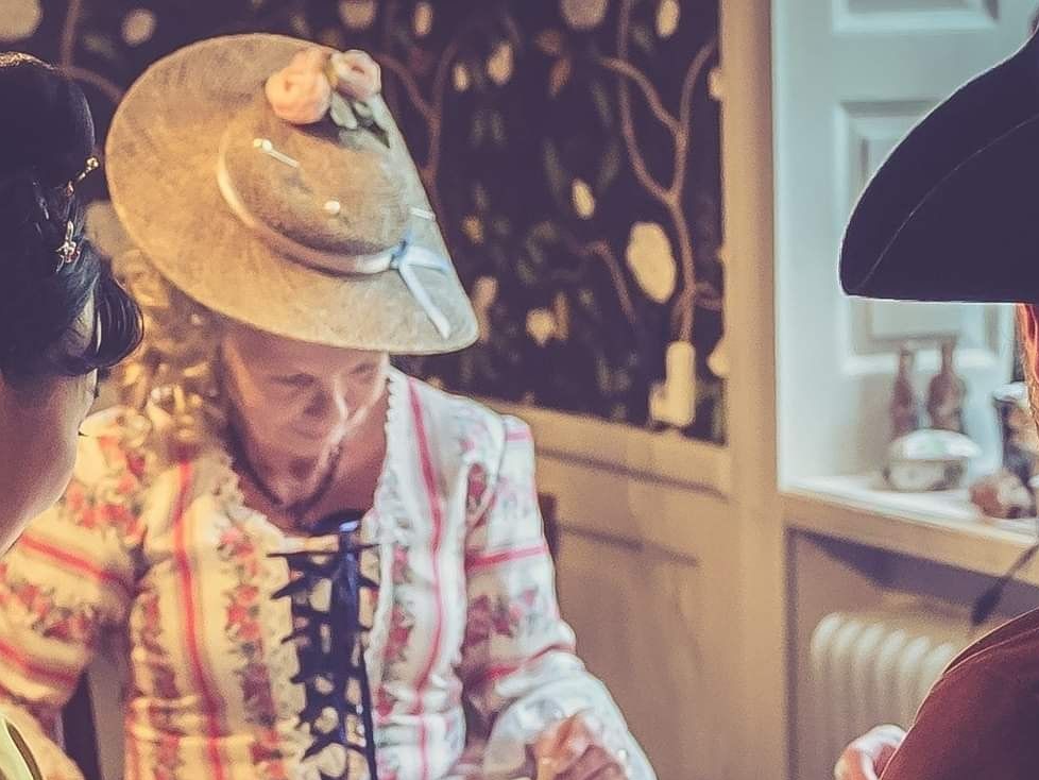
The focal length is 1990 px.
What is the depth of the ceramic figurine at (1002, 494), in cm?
274.0
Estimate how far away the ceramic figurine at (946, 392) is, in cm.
306.6
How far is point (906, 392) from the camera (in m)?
3.074
